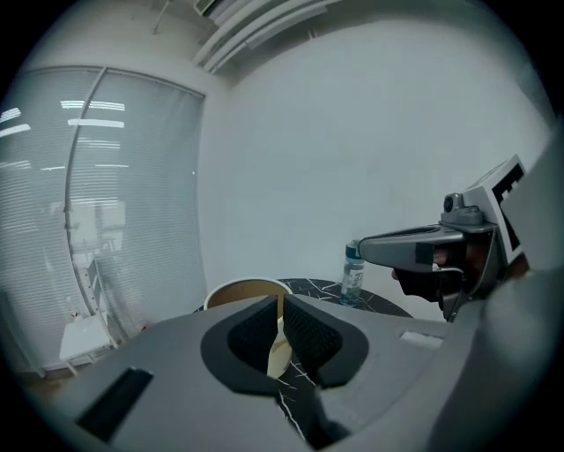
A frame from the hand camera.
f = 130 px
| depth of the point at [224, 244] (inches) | 42 |
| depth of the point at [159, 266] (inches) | 33 |
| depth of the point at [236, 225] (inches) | 40 |
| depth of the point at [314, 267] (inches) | 30 |
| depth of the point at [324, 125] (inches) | 26 |
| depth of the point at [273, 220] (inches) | 34 |
